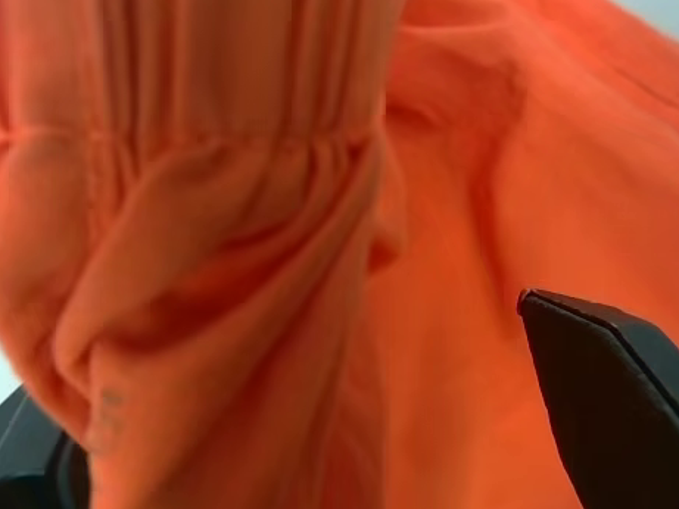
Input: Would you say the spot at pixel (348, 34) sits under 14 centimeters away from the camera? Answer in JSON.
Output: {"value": true}
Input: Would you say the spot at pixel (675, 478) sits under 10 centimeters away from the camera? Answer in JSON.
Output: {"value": true}
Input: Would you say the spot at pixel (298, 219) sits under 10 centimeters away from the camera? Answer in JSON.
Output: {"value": true}
